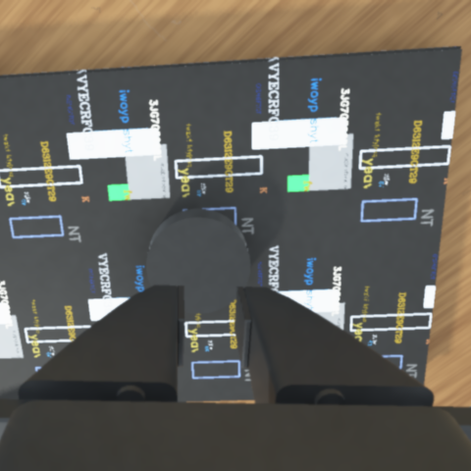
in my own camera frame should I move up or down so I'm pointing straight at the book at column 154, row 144 Up.
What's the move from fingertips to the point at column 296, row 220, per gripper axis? 38mm right, 3mm up, 67mm forward.
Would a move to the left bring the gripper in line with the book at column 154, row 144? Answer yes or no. Yes.
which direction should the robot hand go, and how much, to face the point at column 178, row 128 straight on 9mm left, 39mm up.
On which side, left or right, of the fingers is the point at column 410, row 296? Right.
